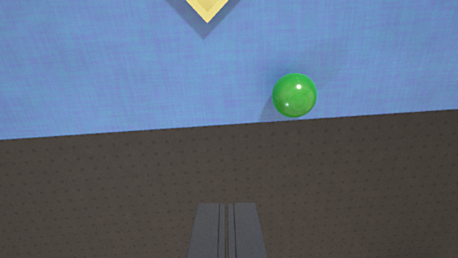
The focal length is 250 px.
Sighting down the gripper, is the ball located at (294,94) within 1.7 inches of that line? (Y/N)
N.
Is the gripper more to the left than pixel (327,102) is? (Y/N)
Y.
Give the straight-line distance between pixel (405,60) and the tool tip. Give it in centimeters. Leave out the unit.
33
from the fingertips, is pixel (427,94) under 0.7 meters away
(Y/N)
Y.
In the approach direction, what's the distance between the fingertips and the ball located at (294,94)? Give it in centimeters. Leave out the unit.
18
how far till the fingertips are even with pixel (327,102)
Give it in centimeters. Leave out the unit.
24
